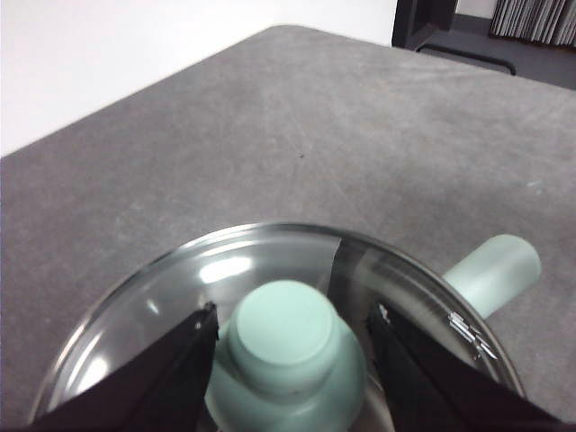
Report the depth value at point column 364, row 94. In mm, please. Somewhere near 589mm.
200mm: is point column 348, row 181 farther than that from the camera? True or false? true
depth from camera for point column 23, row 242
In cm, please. About 38cm.
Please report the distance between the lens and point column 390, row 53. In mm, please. 692mm.
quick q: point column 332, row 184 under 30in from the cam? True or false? true
